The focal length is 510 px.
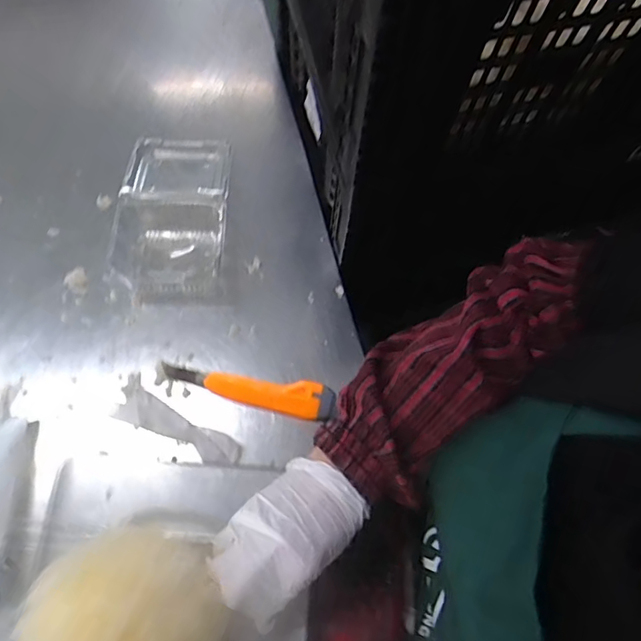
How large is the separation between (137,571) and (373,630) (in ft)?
0.812

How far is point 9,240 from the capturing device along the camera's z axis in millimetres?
646

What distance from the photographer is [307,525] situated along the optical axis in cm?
34.0

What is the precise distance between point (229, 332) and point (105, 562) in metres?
0.322

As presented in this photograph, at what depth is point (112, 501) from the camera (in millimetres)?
426

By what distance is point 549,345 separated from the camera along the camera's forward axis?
0.365 meters

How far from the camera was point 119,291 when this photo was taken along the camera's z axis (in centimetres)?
60.6

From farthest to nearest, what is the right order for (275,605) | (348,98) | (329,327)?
(329,327) > (348,98) > (275,605)

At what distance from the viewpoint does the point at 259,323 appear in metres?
0.610

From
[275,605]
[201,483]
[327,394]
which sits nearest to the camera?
[275,605]

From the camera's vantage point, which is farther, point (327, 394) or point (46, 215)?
point (46, 215)

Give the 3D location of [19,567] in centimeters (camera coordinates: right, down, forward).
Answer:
(-29.2, 23.9, 48.8)

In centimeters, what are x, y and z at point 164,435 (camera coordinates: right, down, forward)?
(-16.6, 12.2, 53.6)

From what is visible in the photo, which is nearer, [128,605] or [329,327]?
[128,605]

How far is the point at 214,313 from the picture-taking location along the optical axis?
605mm

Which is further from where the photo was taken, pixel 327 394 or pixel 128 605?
pixel 327 394

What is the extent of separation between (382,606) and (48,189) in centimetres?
64.3

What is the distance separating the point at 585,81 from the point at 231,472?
16.72 inches

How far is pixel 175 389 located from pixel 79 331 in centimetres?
14.0

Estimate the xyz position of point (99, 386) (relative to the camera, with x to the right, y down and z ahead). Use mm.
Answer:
(-252, 75, 573)

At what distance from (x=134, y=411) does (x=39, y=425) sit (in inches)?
4.09

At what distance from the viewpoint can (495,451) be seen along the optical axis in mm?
310

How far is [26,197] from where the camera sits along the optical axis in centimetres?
66.4
